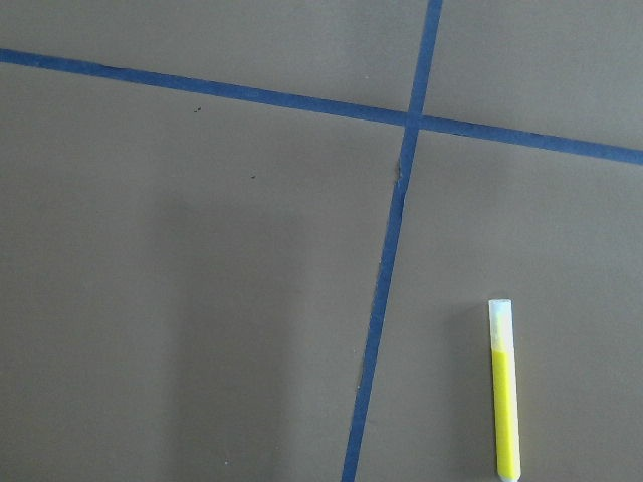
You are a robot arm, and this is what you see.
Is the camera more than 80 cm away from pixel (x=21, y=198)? no
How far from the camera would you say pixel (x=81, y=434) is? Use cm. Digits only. 35.9
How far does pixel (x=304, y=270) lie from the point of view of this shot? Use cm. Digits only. 34.7
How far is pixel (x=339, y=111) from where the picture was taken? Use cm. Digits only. 34.3
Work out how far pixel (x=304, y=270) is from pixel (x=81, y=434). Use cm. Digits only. 21.5
